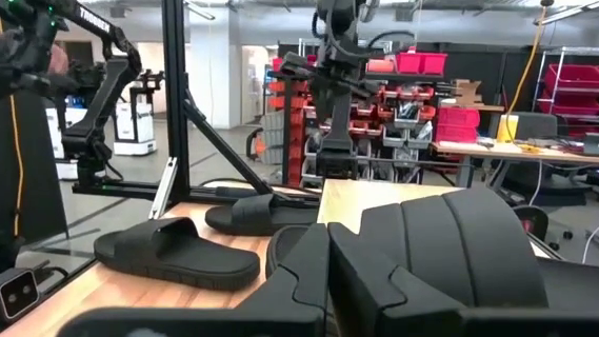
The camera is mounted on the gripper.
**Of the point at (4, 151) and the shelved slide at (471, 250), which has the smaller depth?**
shelved slide at (471, 250)

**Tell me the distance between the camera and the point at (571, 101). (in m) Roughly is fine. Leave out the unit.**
3.8

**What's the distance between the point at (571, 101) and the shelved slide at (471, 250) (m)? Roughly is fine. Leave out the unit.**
4.8

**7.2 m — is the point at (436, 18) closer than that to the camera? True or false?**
true

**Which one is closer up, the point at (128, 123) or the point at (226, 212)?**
point at (226, 212)

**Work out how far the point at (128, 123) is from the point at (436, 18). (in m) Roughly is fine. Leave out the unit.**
4.5

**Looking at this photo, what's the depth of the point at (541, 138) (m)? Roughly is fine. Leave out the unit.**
2.6

